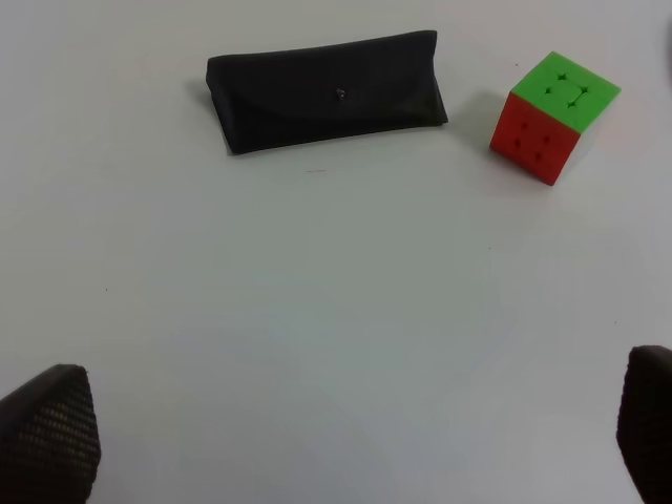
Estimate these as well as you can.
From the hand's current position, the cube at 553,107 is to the right.
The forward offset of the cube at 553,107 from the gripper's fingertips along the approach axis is 30.9 centimetres.
